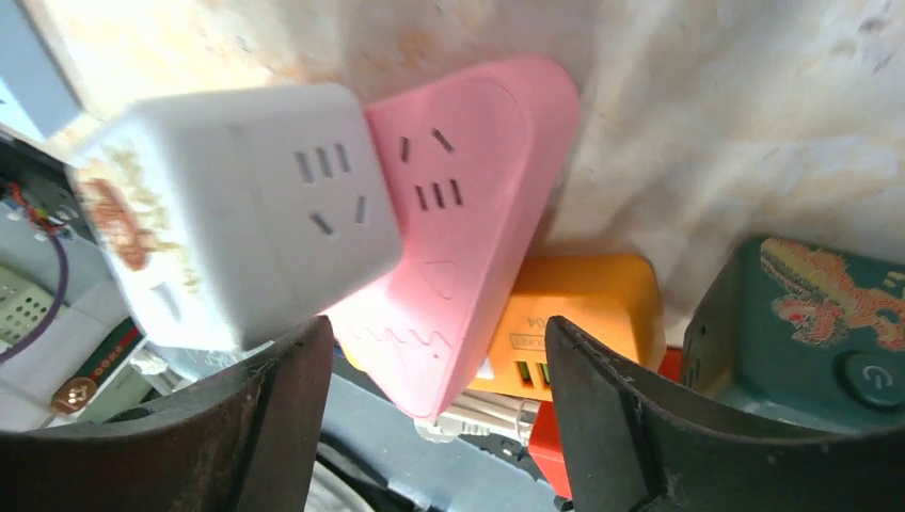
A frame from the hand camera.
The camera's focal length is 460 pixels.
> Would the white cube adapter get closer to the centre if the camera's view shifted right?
no
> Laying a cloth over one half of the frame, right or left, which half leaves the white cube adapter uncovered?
right
